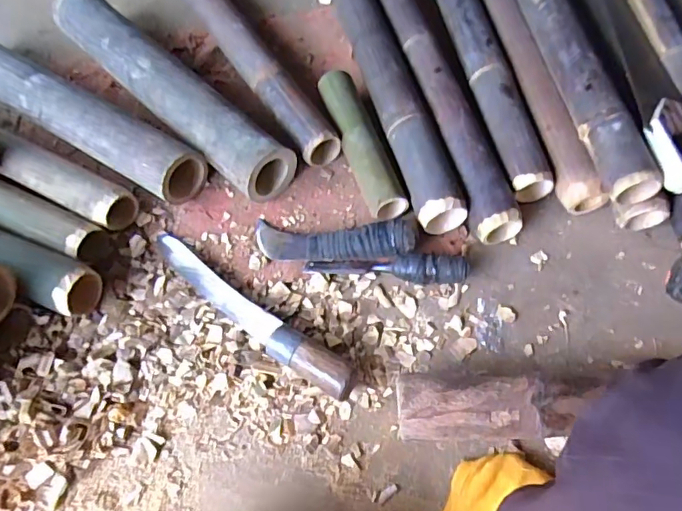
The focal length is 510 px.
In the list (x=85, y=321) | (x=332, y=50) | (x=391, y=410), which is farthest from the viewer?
(x=332, y=50)

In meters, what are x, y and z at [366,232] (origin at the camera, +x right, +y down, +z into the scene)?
(0.032, -0.027, 0.613)

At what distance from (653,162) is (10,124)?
867 mm

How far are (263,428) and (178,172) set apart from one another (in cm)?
33.1

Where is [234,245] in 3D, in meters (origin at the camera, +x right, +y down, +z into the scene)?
(-0.134, -0.012, 0.659)

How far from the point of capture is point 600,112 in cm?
56.1

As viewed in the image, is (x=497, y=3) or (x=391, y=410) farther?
(x=497, y=3)

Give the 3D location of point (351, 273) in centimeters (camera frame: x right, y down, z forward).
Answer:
(1.4, 2.2, 62.3)

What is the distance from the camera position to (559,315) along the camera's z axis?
57.9 cm

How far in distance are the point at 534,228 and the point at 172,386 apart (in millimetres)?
477

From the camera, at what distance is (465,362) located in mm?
569

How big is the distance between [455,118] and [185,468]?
521mm

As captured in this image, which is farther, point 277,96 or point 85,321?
point 277,96

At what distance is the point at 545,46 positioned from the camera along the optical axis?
0.638 m

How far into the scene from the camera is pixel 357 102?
0.686 metres

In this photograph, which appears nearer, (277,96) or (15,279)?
(15,279)

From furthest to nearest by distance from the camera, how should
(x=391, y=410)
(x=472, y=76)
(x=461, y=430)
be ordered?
(x=472, y=76) > (x=391, y=410) > (x=461, y=430)

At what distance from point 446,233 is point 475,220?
4.5cm

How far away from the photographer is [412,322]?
23.42 inches

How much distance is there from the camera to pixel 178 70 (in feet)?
2.293

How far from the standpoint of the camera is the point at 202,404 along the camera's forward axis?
0.578 m

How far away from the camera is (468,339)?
58.1 centimetres

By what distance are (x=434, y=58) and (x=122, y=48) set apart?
0.433m
